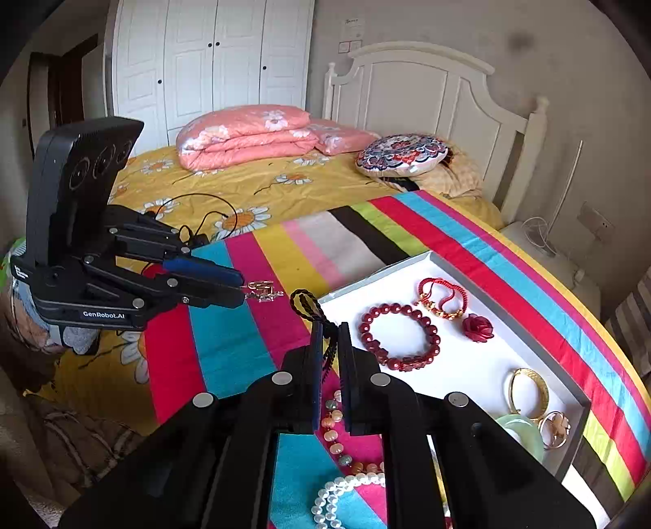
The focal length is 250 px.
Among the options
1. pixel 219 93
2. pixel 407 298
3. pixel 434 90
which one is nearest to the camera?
pixel 407 298

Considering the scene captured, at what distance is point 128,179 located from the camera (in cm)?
91.0

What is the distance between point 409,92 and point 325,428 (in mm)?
1441

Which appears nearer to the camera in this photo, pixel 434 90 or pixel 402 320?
pixel 402 320

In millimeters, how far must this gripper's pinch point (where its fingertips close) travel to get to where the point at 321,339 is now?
23

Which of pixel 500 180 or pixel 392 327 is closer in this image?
pixel 392 327

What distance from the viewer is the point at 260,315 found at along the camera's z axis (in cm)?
24.4

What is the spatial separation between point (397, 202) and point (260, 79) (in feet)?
6.489

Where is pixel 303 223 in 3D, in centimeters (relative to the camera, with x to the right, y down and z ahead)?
(-3.6, -6.9, 37.7)

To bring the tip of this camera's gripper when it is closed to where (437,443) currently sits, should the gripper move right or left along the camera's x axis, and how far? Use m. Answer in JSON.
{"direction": "right", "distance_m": 0.033}

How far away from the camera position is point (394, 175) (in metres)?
0.855

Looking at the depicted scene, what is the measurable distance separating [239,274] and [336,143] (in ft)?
4.002

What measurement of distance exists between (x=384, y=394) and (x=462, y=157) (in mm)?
1123

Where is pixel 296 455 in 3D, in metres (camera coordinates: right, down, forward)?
(-0.022, 0.137, 0.146)

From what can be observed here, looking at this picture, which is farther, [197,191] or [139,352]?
[197,191]

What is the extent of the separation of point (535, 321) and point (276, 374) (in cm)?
34.8

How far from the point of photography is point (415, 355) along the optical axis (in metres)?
0.215

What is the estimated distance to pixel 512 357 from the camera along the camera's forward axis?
206mm

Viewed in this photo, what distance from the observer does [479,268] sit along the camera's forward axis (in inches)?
12.79

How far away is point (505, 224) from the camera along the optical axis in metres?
0.848

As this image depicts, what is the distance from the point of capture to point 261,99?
1.743 metres

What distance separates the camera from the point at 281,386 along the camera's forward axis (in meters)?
0.074

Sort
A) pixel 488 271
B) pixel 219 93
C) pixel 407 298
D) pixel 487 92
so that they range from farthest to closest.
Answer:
pixel 219 93, pixel 487 92, pixel 488 271, pixel 407 298

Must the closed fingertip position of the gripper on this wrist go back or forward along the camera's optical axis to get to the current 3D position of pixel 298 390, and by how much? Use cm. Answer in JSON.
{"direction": "back", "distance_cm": 5.3}

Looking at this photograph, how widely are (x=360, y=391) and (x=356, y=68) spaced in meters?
1.804

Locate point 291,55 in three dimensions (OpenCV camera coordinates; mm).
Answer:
(-311, -1828, 1547)

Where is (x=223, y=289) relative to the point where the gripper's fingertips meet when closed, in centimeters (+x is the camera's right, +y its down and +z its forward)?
(-6.8, -2.3, 2.2)
